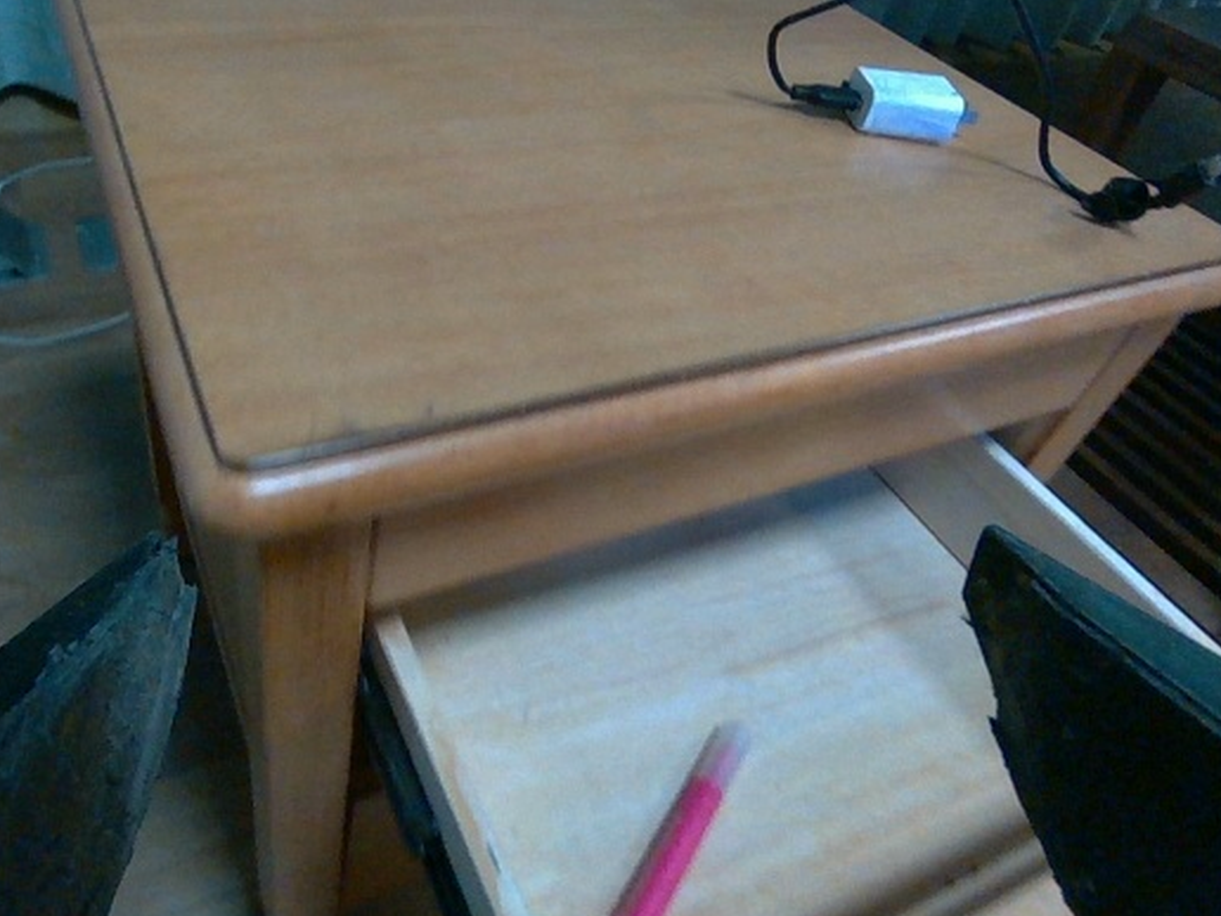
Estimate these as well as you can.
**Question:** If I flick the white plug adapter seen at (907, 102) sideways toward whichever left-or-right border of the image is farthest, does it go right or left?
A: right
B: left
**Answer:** B

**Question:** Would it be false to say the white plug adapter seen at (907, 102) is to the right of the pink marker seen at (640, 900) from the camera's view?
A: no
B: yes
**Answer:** A

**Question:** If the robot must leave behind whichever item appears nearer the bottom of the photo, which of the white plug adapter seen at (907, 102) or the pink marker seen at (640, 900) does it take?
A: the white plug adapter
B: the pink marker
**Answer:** A

